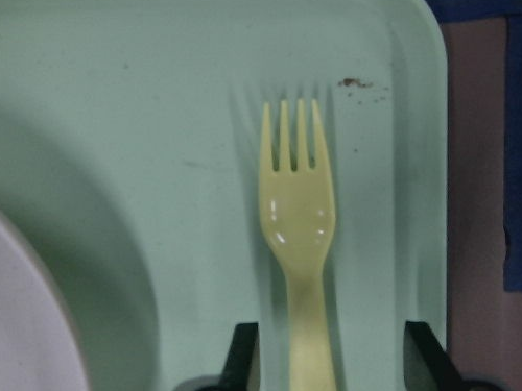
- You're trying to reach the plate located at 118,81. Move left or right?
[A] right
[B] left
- B
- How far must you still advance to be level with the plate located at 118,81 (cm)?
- 0.9 cm
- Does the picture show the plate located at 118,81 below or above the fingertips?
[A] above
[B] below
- A
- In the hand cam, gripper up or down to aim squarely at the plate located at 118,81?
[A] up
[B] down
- A
